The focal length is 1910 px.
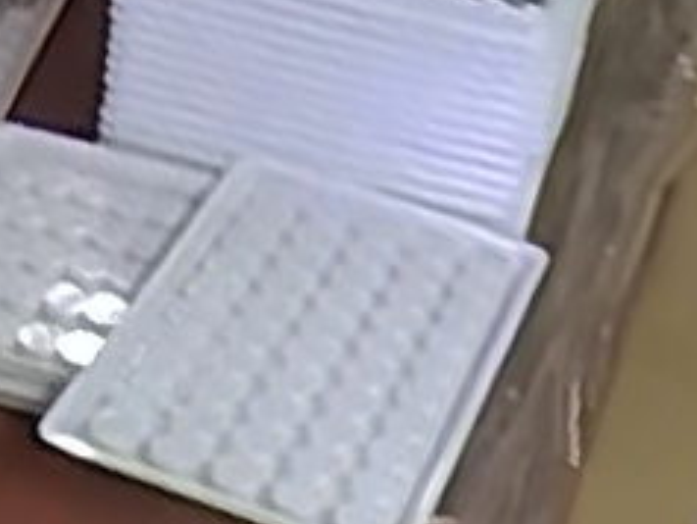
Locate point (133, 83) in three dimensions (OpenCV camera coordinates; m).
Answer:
(-0.061, -0.051, 0.550)

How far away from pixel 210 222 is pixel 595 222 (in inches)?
4.55

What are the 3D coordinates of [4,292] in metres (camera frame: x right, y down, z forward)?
(-0.090, 0.008, 0.510)

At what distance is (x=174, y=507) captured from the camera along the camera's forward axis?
46.4 cm

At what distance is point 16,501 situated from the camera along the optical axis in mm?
476

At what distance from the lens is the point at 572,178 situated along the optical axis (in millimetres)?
595

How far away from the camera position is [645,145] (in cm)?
59.0

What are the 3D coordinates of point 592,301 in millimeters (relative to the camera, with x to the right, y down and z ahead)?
(66, 11, 518)

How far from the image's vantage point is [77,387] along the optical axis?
1.589ft

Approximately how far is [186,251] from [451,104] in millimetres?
84

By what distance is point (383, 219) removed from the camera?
541 mm

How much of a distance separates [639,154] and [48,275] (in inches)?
7.41

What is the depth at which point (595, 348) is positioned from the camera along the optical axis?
51.3 centimetres

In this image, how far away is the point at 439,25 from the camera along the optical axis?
1.721ft

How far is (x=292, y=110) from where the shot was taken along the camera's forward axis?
541 millimetres
